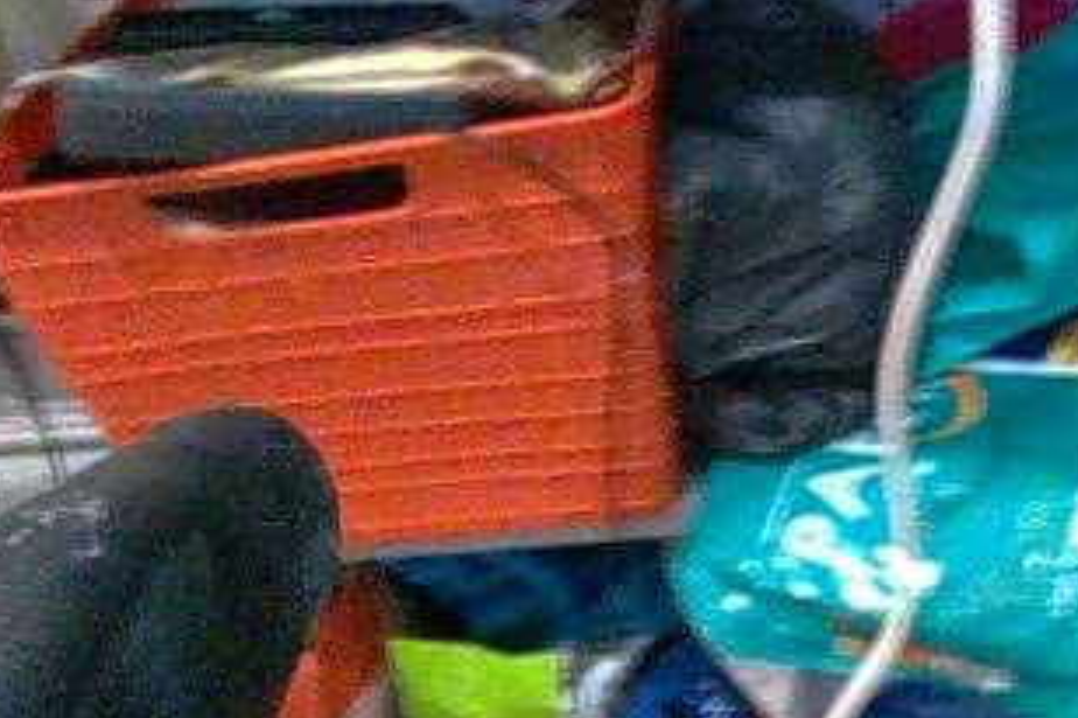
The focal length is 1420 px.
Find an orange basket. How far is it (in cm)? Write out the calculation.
Pixel: (439, 295)
Edge pixels: (38, 331), (660, 292)
Apparent size = sqrt((660 - 38)^2 + (331 - 292)^2) = 623 px
Actual size: about 26.4 cm
Depth = focal length * actual size / apparent size = 1420 * 26.4 / 623 = 60.2 cm
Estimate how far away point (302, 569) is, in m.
0.096
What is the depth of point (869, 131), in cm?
58.5
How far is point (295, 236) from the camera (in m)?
0.551
